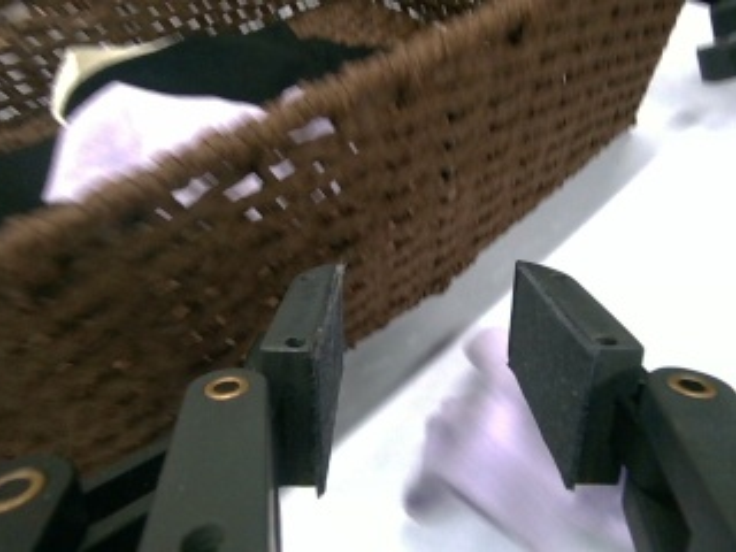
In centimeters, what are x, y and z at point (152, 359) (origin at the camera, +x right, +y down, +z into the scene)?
(-5.5, 2.1, 12.8)

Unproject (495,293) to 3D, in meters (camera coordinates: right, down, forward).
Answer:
(0.059, 0.008, 0.229)

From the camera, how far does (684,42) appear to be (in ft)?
1.24

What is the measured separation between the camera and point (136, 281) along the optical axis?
11.0 centimetres

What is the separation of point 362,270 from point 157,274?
7.6 cm

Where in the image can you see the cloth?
(488,458)

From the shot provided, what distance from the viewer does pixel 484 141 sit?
18.3 cm

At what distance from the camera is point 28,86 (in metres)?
0.29

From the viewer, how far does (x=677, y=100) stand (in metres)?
0.33

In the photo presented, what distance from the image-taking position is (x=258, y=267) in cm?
13.6

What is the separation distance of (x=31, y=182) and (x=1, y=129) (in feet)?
0.27

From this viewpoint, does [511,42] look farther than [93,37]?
No

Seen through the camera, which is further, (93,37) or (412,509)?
(93,37)

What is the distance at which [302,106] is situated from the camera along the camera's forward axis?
11.5 centimetres

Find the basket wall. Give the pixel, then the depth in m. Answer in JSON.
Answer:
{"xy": [120, 286], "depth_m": 0.108}

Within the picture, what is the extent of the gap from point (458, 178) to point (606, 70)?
0.350 feet

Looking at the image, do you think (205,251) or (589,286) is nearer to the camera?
(205,251)

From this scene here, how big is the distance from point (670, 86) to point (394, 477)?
328mm

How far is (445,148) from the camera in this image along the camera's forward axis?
169 millimetres
